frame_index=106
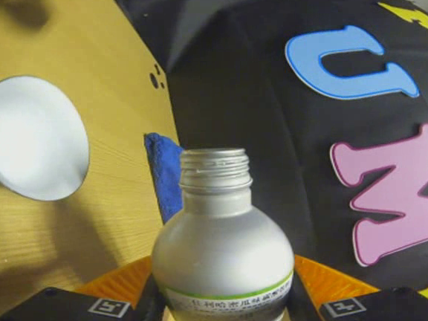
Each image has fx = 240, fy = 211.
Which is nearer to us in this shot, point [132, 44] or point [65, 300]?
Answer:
Point [65, 300] sits closer.
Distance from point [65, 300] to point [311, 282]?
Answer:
Close to 10.9 cm.
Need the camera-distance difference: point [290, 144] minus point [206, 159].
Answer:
41.2 cm behind.
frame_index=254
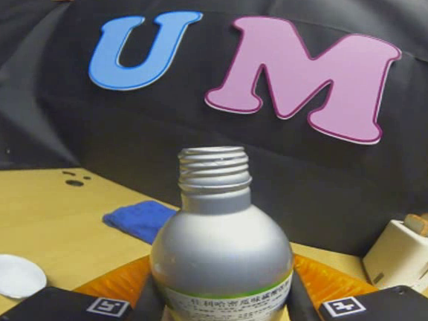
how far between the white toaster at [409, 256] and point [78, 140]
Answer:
Best guess: 87.2 cm.
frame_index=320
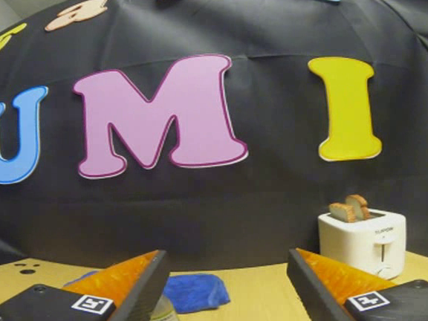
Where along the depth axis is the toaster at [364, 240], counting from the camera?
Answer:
It's about 30.2 cm away.
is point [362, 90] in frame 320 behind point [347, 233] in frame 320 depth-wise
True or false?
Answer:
True.
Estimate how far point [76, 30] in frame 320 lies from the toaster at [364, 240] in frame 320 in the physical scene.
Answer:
About 87.6 cm, straight-line.
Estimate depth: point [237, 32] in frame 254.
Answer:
About 44.3 cm from the camera.
